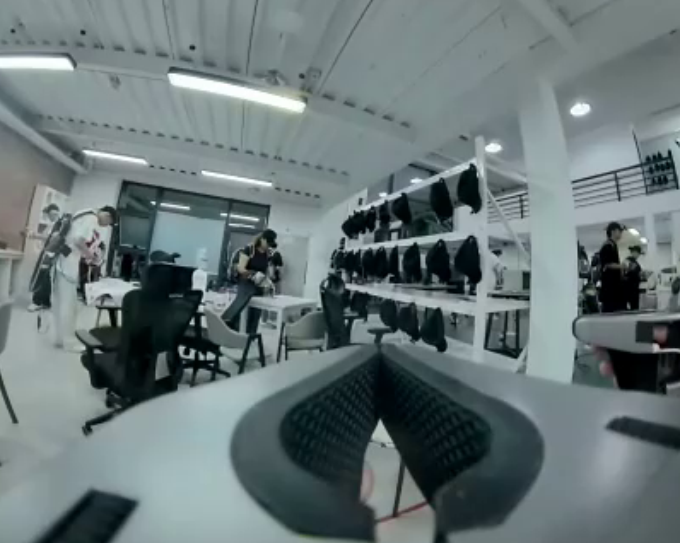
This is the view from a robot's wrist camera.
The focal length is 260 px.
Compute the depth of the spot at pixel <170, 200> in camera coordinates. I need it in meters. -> ~4.608 meters.
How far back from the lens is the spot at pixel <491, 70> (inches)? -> ~59.1 inches.
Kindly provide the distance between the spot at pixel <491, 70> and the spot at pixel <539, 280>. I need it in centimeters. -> ~175.5 centimeters.
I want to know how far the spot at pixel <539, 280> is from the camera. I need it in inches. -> ~52.2 inches.
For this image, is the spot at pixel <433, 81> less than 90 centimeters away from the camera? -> No.
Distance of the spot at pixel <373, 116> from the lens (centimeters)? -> ~243.9 centimeters.
